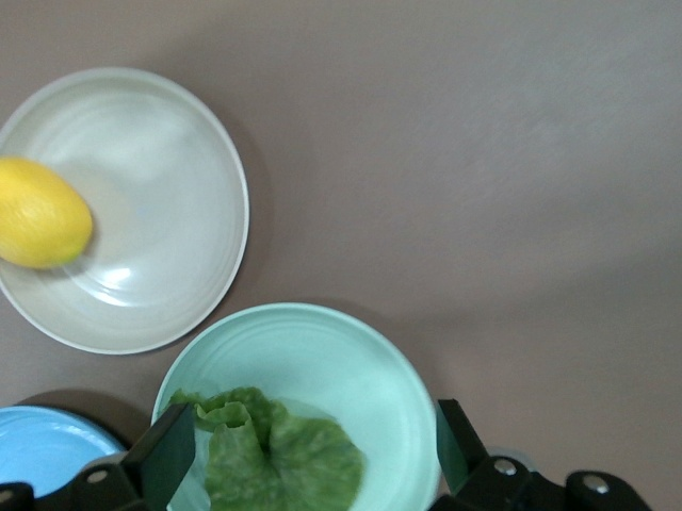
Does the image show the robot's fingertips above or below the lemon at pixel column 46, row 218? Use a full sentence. The robot's fingertips appear below the lemon at pixel column 46, row 218 in the image.
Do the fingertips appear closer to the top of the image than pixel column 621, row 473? Yes.
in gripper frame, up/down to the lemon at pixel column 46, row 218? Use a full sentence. The gripper's vertical error to the lemon at pixel column 46, row 218, expressed in its own frame, is 72 mm up.
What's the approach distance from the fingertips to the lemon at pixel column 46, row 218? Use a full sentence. Along where the gripper points, the separation between its tips and the lemon at pixel column 46, row 218 is 117 mm.
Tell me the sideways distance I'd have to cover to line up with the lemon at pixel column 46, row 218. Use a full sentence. The arm's lateral step to align the jaws with the lemon at pixel column 46, row 218 is 184 mm to the left.
